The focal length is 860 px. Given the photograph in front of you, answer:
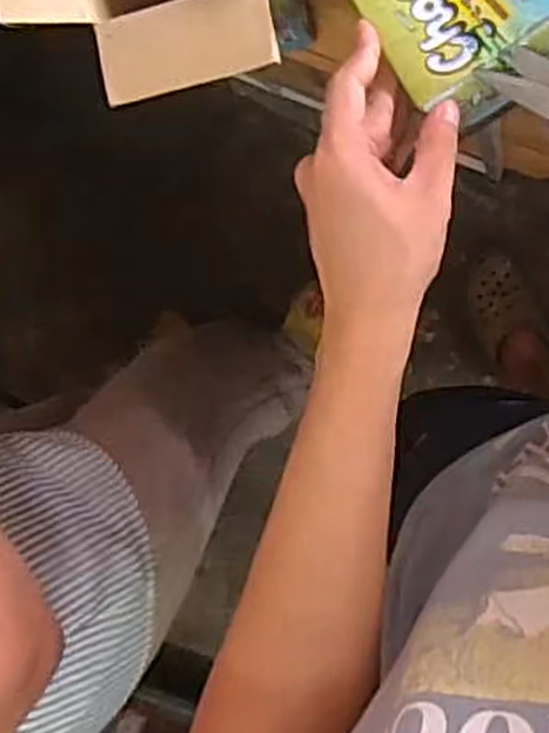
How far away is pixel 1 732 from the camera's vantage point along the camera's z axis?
46.9 cm

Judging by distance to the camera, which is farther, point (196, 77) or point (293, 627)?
point (196, 77)

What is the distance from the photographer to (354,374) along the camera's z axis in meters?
0.411

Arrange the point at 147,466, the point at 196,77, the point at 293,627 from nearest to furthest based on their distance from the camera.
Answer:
1. the point at 293,627
2. the point at 196,77
3. the point at 147,466

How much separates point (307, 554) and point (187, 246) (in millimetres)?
1148

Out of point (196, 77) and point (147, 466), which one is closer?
point (196, 77)

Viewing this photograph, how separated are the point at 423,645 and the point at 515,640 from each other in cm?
3.9

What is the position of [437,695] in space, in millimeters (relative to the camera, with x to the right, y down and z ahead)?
(65, 127, 346)

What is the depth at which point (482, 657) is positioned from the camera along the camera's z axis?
364mm

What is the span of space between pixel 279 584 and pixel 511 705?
119mm

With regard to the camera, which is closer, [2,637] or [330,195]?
[330,195]

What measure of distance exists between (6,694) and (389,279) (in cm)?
27.8

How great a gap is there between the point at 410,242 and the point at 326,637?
184 millimetres

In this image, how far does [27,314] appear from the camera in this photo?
149.8cm

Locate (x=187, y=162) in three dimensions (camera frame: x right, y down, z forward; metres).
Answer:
(-0.143, -0.350, 1.482)

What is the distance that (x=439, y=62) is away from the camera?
43.0cm

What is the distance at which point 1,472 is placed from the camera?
65.6 cm

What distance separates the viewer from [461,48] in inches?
16.76

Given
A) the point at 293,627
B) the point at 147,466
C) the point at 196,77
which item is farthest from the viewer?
the point at 147,466

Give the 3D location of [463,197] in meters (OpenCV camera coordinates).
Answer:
(0.294, -0.263, 1.290)

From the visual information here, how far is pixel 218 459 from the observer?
0.863 m

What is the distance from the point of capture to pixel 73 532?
66.9 cm

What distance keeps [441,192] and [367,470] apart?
0.460 ft
